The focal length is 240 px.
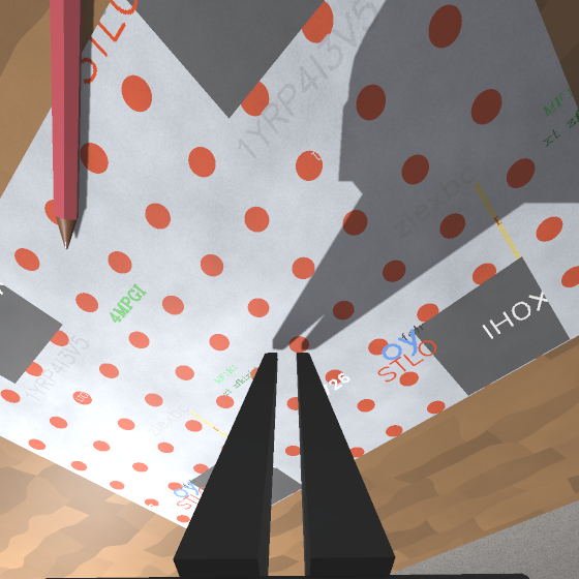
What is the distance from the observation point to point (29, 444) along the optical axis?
164 mm

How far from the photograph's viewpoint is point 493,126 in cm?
9.3

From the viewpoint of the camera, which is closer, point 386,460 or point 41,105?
point 41,105

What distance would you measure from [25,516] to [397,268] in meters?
0.350

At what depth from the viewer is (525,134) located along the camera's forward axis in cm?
9.4

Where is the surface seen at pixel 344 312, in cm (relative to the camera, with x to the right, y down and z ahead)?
(2.9, 1.2, 12.5)

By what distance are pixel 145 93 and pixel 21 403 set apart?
0.196 metres

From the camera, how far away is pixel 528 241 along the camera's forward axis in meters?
0.110

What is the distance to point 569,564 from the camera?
1.513 meters

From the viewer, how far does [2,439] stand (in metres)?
0.163

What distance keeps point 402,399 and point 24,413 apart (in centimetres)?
24.2

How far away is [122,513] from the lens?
197 mm

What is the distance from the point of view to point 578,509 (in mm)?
1283

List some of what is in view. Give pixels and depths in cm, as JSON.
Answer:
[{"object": "pencil", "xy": [66, 111], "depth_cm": 8.6}]

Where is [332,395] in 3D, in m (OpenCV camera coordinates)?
(0.027, 0.066, 0.147)

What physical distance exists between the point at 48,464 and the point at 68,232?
0.186 meters
